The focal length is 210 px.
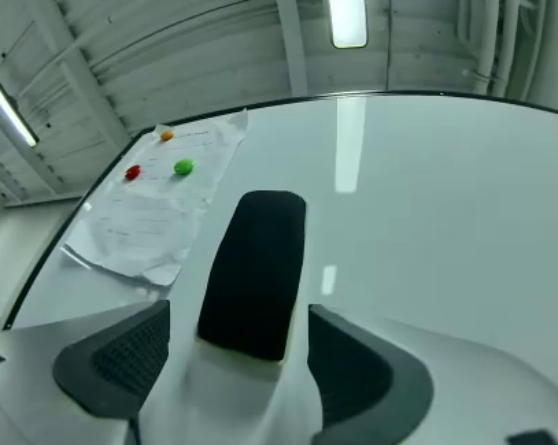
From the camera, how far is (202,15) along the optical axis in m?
0.876

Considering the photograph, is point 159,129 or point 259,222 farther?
point 159,129

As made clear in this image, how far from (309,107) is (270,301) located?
309 mm

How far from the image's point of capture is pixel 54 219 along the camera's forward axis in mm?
2014

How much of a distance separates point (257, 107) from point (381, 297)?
0.345 metres

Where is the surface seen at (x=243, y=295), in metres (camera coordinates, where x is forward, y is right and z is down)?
(0.112, -0.019, 0.041)

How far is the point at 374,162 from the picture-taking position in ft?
0.692

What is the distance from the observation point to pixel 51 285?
0.504 ft

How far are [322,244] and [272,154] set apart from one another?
13.4cm

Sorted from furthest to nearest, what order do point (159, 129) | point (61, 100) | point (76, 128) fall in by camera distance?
1. point (76, 128)
2. point (61, 100)
3. point (159, 129)

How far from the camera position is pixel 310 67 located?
1.210 m

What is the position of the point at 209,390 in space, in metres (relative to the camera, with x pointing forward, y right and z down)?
(0.105, -0.037, 0.105)

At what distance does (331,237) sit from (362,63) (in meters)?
1.565

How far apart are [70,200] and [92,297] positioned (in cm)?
373.5

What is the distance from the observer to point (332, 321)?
79mm

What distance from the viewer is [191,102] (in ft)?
4.528

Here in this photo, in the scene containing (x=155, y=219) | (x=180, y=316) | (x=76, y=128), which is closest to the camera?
(x=180, y=316)

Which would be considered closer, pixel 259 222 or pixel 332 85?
pixel 259 222

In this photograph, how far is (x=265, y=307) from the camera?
0.353 ft

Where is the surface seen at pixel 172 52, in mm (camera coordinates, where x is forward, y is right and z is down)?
(1046, -710, -1209)

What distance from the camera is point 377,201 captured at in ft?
0.589

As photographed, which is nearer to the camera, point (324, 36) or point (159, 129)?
point (159, 129)

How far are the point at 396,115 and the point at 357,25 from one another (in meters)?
0.984
